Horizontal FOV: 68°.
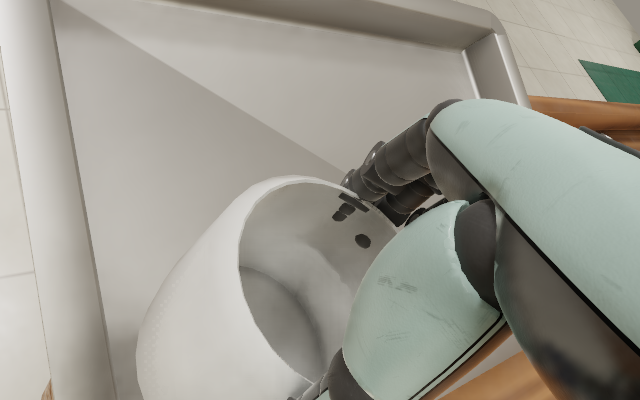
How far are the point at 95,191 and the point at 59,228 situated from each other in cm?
6.2

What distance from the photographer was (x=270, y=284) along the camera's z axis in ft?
0.836

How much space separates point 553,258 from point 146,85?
30.9 cm

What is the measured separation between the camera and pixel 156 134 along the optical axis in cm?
31.7

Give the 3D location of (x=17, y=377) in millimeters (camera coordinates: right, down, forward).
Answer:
(-677, 398, 1056)

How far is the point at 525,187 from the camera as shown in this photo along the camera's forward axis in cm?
8.0

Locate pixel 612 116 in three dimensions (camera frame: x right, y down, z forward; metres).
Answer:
(0.530, -0.151, 0.854)

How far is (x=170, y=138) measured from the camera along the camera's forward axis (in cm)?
32.2

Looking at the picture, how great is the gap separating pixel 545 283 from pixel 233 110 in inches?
12.51

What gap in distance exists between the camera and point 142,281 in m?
0.285

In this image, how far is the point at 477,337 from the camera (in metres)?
0.088

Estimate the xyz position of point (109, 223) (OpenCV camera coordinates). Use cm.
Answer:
(-12.7, 1.4, 28.3)

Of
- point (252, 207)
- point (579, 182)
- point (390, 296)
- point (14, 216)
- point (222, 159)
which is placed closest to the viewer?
point (579, 182)

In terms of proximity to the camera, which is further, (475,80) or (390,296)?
(475,80)

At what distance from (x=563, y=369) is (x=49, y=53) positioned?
27.0 centimetres

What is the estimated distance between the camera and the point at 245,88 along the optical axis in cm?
37.1

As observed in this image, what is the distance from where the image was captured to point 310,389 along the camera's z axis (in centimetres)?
12.5

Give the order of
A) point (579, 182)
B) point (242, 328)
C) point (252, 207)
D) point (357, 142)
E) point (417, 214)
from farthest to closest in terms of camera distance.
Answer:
point (357, 142) > point (417, 214) > point (252, 207) > point (242, 328) > point (579, 182)

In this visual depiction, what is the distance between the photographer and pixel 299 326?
0.251 m

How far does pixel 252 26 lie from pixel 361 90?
0.392 ft

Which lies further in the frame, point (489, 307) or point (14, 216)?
point (14, 216)

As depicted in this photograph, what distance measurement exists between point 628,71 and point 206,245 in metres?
6.249

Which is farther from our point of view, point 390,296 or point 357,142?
point 357,142
